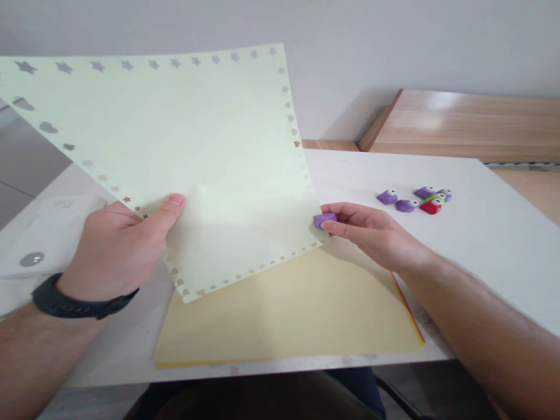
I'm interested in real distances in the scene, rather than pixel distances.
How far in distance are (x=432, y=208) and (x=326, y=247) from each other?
0.25m

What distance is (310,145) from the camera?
3.148 feet

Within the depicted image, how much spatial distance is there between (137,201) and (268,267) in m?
0.18

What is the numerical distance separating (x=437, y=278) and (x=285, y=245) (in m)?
0.17

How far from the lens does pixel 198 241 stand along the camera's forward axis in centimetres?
21.0

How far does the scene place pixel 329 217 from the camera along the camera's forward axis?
0.820 ft

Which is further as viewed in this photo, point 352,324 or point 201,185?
point 352,324

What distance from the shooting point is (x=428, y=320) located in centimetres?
24.6

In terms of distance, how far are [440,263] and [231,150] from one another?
27.5cm

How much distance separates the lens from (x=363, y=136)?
977 millimetres

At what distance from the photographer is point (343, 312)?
0.803 ft

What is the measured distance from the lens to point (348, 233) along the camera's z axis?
0.694 ft

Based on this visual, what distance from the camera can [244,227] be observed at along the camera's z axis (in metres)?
0.22

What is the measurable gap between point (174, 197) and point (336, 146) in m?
1.02

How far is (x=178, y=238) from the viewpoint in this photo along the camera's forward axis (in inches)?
8.03

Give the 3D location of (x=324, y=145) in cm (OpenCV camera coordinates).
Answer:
(24.3, -46.9, 99.3)

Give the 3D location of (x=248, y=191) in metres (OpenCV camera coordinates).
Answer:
(-0.038, -0.029, 0.216)

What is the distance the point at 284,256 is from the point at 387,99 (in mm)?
1093

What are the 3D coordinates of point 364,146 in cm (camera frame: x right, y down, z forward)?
(44.6, -44.3, 96.5)
